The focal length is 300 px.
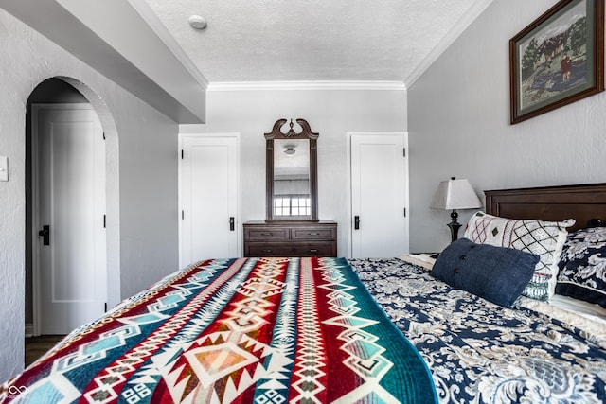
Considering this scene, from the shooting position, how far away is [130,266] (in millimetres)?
2607

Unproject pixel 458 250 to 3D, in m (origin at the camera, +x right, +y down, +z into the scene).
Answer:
(0.80, 0.25, 1.56)

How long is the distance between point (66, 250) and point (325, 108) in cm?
308

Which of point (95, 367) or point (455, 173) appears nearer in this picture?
point (95, 367)

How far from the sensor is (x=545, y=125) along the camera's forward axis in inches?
67.4

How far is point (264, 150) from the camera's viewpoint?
12.4 ft

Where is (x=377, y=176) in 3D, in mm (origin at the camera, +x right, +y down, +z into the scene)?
(935, -322, 3807)

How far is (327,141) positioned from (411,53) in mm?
1308

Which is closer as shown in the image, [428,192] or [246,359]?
[246,359]

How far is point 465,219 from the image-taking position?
8.22 ft

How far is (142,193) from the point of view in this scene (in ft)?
9.34

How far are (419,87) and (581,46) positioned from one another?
6.62 feet

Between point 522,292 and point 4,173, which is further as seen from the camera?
point 4,173

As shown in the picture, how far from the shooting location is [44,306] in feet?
8.96

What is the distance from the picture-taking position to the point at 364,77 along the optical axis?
3.58m

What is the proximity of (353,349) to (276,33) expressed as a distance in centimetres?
265

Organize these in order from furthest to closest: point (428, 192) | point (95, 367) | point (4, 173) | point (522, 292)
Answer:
point (428, 192), point (4, 173), point (522, 292), point (95, 367)

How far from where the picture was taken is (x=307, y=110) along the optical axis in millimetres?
3764

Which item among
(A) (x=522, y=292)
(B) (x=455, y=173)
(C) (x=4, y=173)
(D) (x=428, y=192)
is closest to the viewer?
(A) (x=522, y=292)

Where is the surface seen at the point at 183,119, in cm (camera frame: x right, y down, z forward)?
(-142, -97, 358)

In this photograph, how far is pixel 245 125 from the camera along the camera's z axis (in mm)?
3787

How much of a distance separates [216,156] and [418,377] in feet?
11.5

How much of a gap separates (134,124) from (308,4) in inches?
70.6
